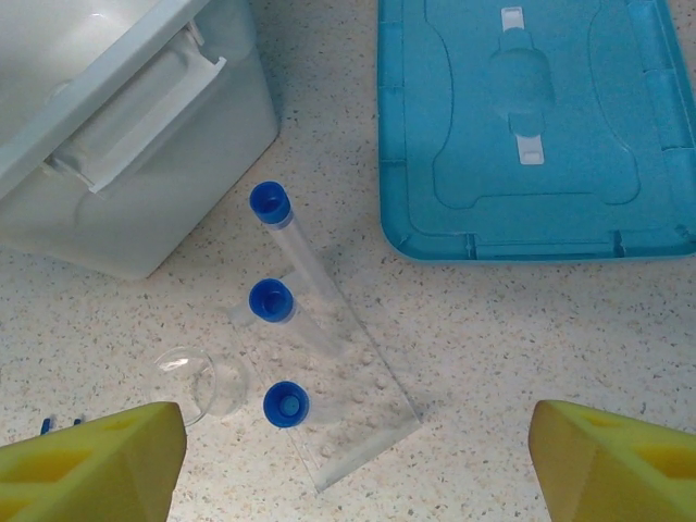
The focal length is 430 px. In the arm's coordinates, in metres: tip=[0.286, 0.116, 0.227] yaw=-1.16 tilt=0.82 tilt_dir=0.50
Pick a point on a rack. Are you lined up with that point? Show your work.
Rack: pixel (364, 419)
Where the gripper would land if lowered vertically: (386, 423)
Offset right in the image ≈ -0.014 m
Offset up in the image ≈ 0.003 m
Image right, in the arm's axes = (cos(yaw), sin(yaw)) = (cos(-1.16), sin(-1.16)) = (0.399, -0.917)
Image up, in the arm's axes = (-sin(yaw), cos(yaw)) = (0.917, 0.399)
Move = offset right × image right + offset up × image up = -0.014 × (0.399, -0.917) + 0.003 × (0.917, 0.399) = (-0.003, 0.014) m
Goal = tip + move = (0.286, 0.116) + (-0.003, 0.014) = (0.283, 0.130) m
Distance to move = √((-0.003)² + 0.014²) = 0.014 m
Lined up (within 0.02 m)? 0.014 < 0.02, so yes
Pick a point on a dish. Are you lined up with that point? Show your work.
Dish: pixel (207, 386)
Where the gripper would land if lowered vertically: (386, 423)
Offset right in the image ≈ -0.132 m
Offset up in the image ≈ 0.027 m
Image right, in the arm's axes = (cos(yaw), sin(yaw)) = (cos(-1.16), sin(-1.16)) = (0.399, -0.917)
Image up, in the arm's axes = (-sin(yaw), cos(yaw)) = (0.917, 0.399)
Move = offset right × image right + offset up × image up = -0.132 × (0.399, -0.917) + 0.027 × (0.917, 0.399) = (-0.028, 0.132) m
Goal = tip + move = (0.286, 0.116) + (-0.028, 0.132) = (0.258, 0.248) m
Distance to move = √((-0.028)² + 0.132²) = 0.135 m
Lined up (within 0.02 m)? 0.135 ≥ 0.02, so no
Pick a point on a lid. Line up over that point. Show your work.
Lid: pixel (533, 131)
Where the gripper would land if lowered vertically: (386, 423)
Offset right in the image ≈ 0.130 m
Offset up in the image ≈ 0.224 m
Image right, in the arm's axes = (cos(yaw), sin(yaw)) = (cos(-1.16), sin(-1.16)) = (0.399, -0.917)
Image up, in the arm's axes = (-sin(yaw), cos(yaw)) = (0.917, 0.399)
Move = offset right × image right + offset up × image up = 0.130 × (0.399, -0.917) + 0.224 × (0.917, 0.399) = (0.257, -0.030) m
Goal = tip + move = (0.286, 0.116) + (0.257, -0.030) = (0.543, 0.086) m
Distance to move = √(0.257² + (-0.030)²) = 0.259 m
Already lined up (within 0.02 m)? 0.259 ≥ 0.02, so no
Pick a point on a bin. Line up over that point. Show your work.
Bin: pixel (131, 152)
Where the gripper would land if lowered vertically: (386, 423)
Offset right in the image ≈ -0.124 m
Offset up in the image ≈ 0.135 m
Image right, in the arm's axes = (cos(yaw), sin(yaw)) = (cos(-1.16), sin(-1.16)) = (0.399, -0.917)
Image up, in the arm's axes = (-sin(yaw), cos(yaw)) = (0.917, 0.399)
Move = offset right × image right + offset up × image up = -0.124 × (0.399, -0.917) + 0.135 × (0.917, 0.399) = (0.074, 0.168) m
Goal = tip + move = (0.286, 0.116) + (0.074, 0.168) = (0.360, 0.284) m
Distance to move = √(0.074² + 0.168²) = 0.184 m
Already lined up (within 0.02 m)? 0.184 ≥ 0.02, so no
